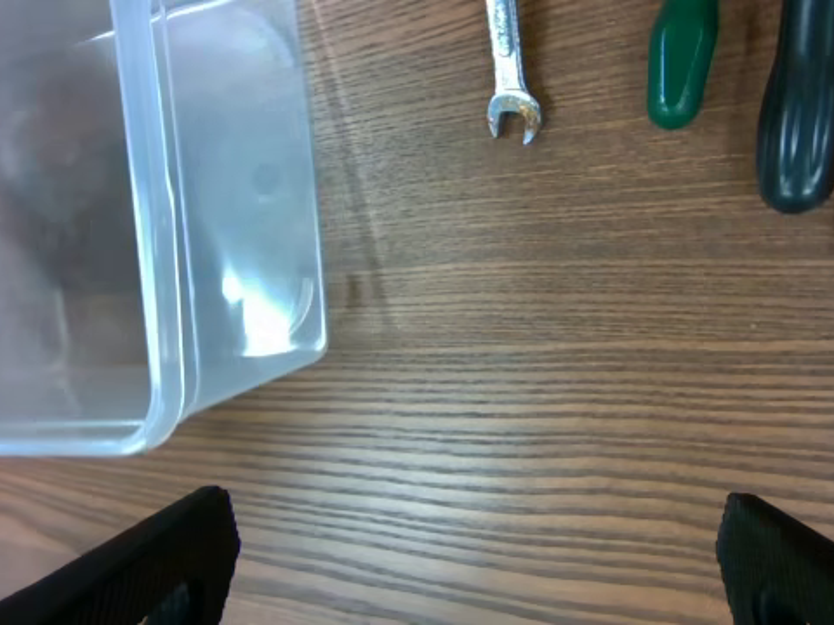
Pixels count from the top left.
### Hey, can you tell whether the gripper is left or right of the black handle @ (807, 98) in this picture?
left

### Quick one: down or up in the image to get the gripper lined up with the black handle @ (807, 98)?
up

